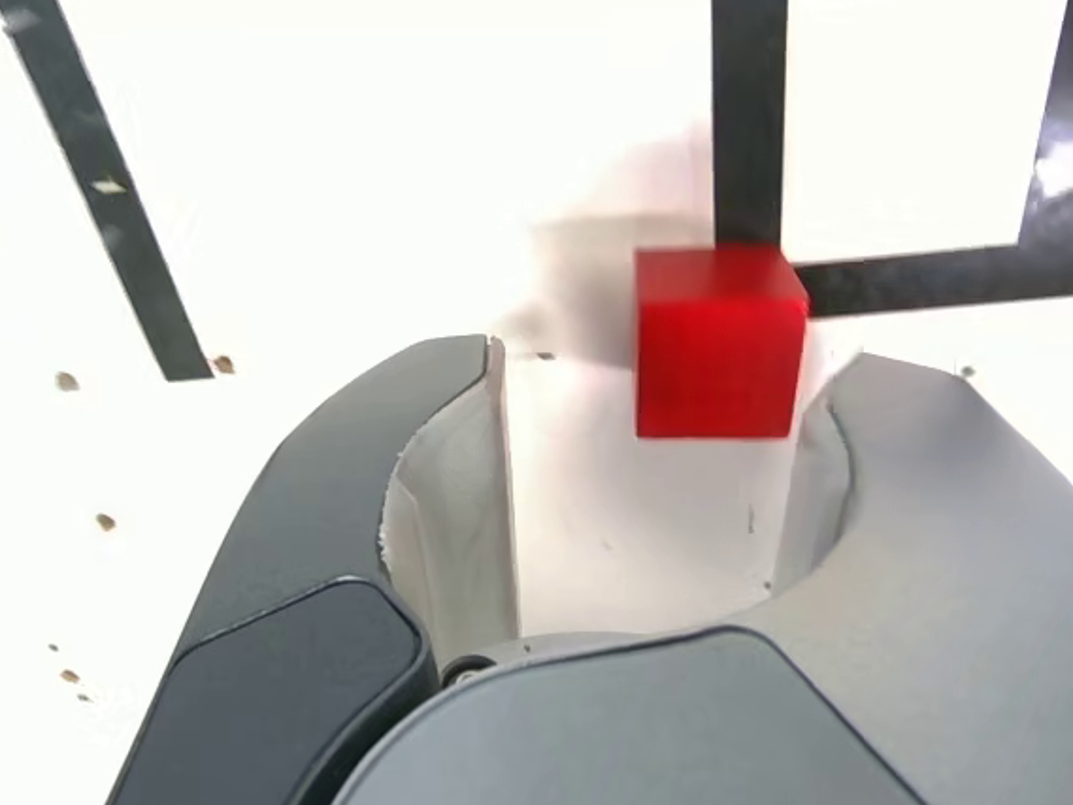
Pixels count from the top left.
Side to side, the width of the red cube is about 3.9 cm.
